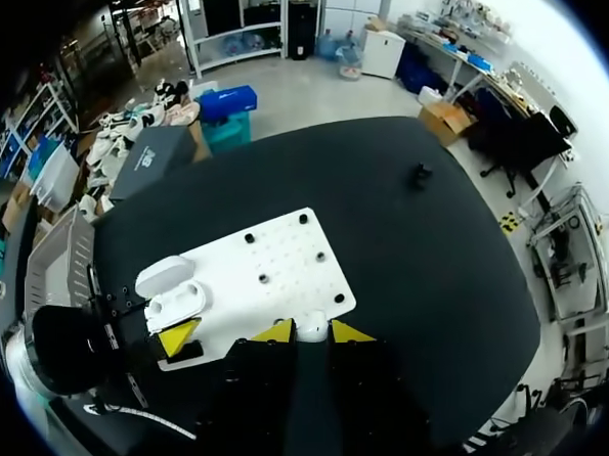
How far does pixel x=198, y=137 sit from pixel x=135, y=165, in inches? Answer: 12.3
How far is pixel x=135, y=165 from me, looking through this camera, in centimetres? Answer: 53.0
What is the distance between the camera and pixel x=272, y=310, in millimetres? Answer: 256
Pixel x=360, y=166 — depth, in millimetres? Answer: 372
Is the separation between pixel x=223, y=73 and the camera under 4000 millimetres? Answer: Yes
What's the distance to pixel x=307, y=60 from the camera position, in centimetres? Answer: 225.2
